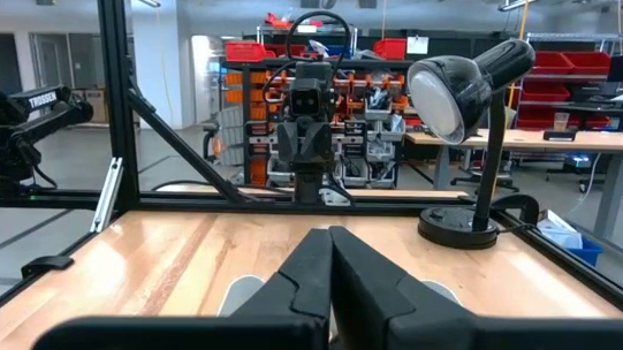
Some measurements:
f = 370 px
**Estimate the camera's range to the spot at <55, 221>. Answer in feet. A rough figure will do. Don't use digits.**
Nine feet

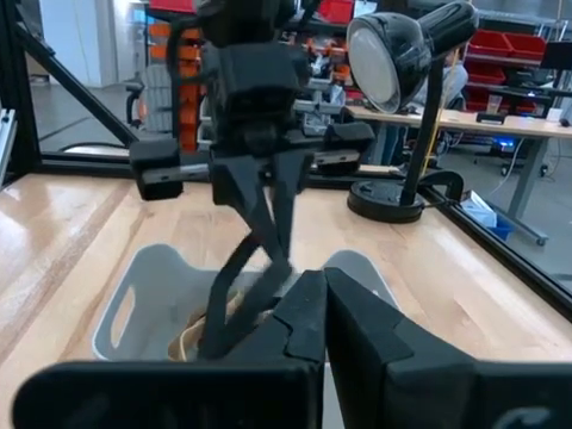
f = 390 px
**Estimate the camera's range to the spot at <327, 39>. Answer in feet. A rough figure will do. Don't use digits.**
Seven feet

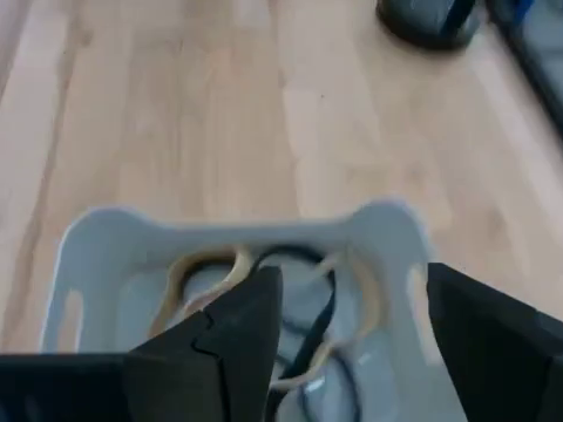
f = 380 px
**Estimate the camera's range to the spot at <26, 54>. Answer in feet. A rough figure will do. Don't use digits.**
One foot

